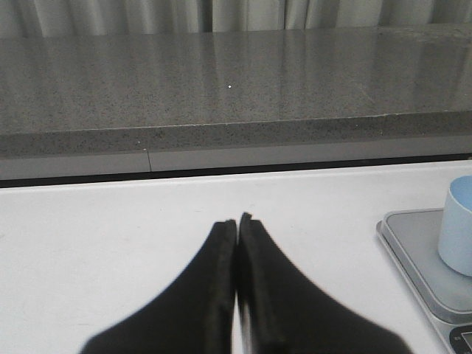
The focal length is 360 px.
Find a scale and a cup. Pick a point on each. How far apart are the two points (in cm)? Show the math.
Scale: at (408, 234), depth ≈ 42.2 cm
Cup: at (454, 247), depth ≈ 36.3 cm
Gap across the image ≈ 1.8 cm
Depth gap = 42.2 − 36.3 = 5.9 cm
Distance = √(gap across the image² + depth gap²) = √(1.8² + 5.9²) = 6.2 cm
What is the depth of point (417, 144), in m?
0.611
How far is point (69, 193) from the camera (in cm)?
56.7
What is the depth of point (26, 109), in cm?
61.3
